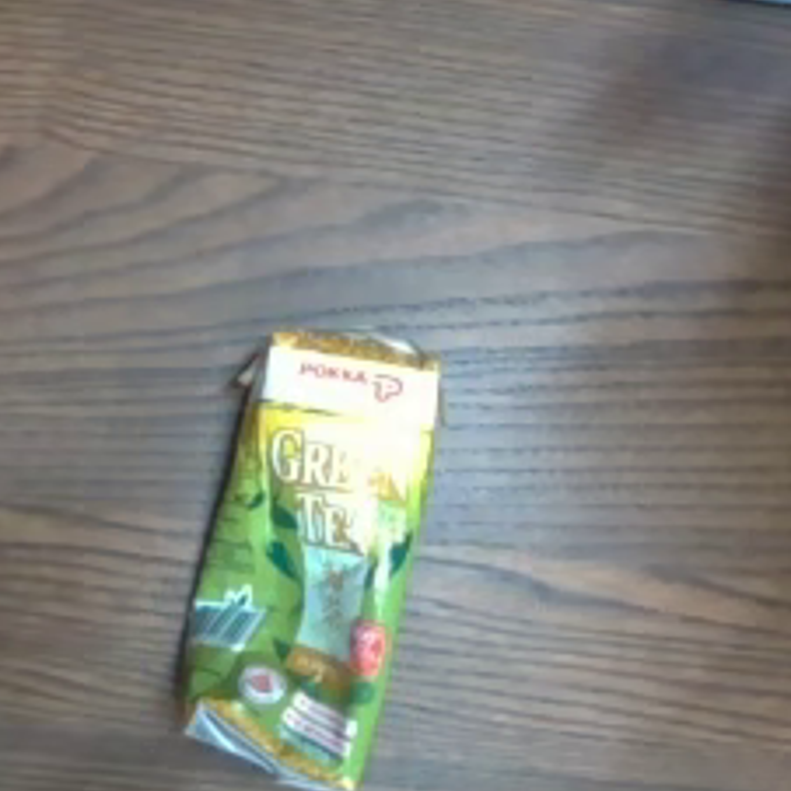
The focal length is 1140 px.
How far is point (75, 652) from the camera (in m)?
0.373
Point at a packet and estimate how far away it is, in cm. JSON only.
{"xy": [313, 544], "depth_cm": 33.9}
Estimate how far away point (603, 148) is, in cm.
40.5
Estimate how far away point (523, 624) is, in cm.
38.8
